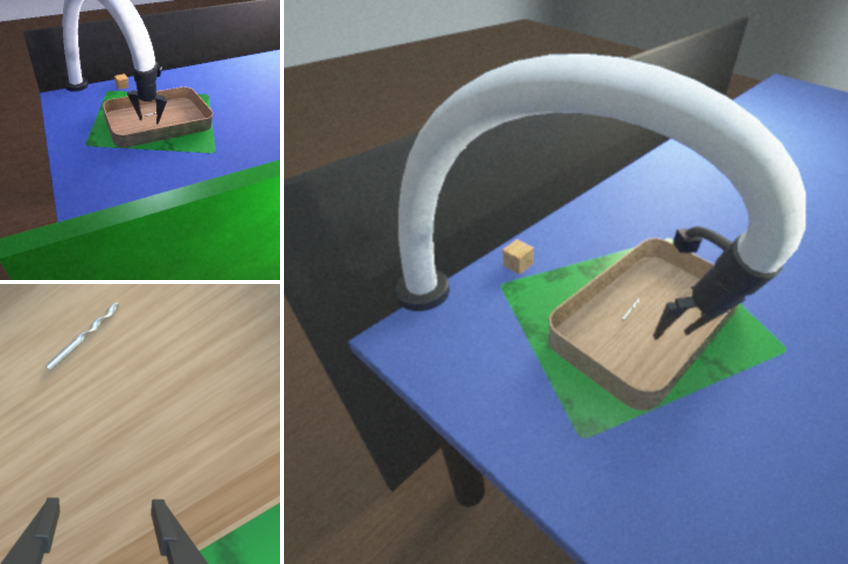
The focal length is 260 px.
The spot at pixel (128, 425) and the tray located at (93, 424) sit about 1 inch from each other.
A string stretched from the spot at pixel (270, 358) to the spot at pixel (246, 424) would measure 2 inches.
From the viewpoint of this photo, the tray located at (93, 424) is 7 inches away.
